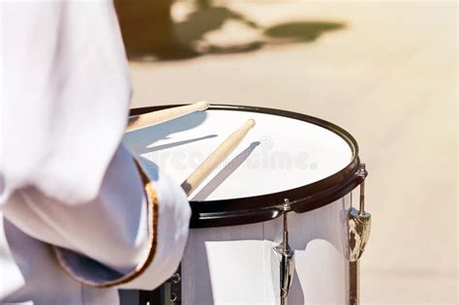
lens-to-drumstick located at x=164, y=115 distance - 1.94 m
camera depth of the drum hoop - 1.68 m
